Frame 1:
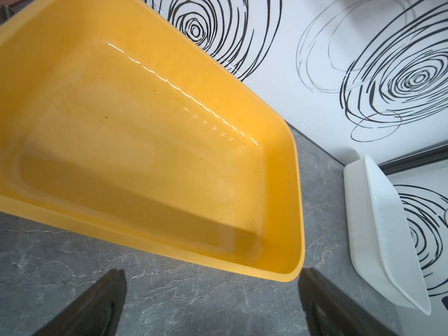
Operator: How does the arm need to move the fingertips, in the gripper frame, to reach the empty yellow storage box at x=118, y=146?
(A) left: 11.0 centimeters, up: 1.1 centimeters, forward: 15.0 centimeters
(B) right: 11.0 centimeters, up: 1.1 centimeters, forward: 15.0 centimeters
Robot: (A)
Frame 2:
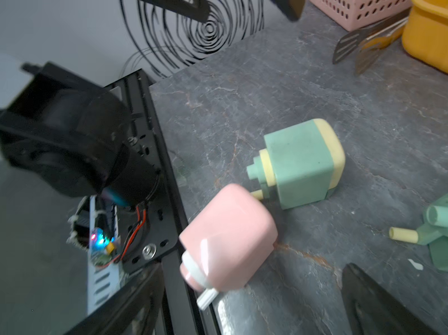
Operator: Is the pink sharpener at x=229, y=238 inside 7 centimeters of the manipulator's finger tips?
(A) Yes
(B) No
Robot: (A)
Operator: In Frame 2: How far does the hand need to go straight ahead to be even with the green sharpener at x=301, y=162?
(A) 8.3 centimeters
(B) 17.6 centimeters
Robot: (A)
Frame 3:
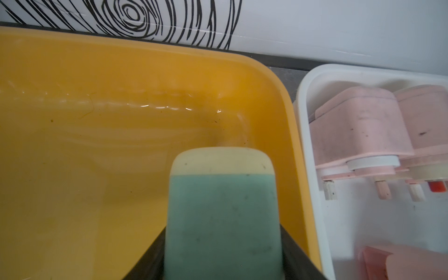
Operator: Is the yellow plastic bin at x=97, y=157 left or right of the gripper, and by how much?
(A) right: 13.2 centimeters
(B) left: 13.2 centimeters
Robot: (B)
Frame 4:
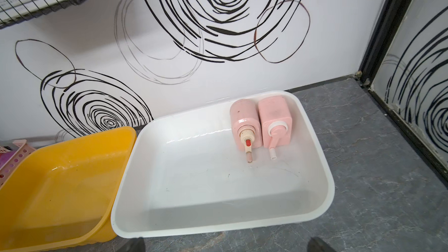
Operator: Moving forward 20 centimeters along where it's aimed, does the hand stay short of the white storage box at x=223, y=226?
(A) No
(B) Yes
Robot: (A)
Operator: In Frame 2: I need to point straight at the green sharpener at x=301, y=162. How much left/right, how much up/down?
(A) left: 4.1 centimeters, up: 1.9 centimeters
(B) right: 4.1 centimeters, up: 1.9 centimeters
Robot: (B)
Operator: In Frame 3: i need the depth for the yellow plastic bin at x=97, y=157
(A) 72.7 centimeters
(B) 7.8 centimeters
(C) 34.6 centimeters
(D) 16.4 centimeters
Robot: (D)
